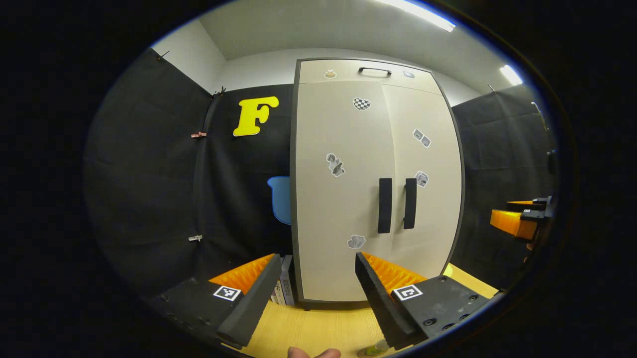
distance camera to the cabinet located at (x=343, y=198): 39.8 centimetres
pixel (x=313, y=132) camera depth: 42.1 centimetres
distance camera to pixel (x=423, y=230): 39.2 centimetres
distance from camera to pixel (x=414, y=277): 8.1 centimetres
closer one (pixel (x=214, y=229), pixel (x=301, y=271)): Pixel (x=301, y=271)
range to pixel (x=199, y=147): 78.2 centimetres
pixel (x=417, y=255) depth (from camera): 39.0 centimetres
